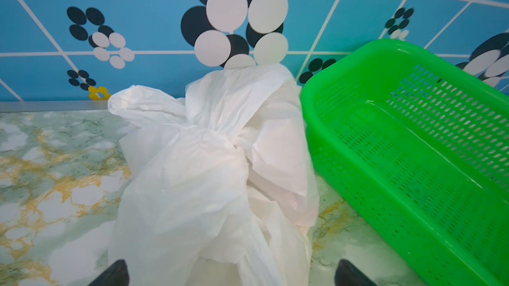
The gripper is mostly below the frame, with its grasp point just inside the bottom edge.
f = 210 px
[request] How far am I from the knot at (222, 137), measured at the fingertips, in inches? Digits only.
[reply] 3.5
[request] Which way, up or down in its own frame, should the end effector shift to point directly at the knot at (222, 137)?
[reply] up
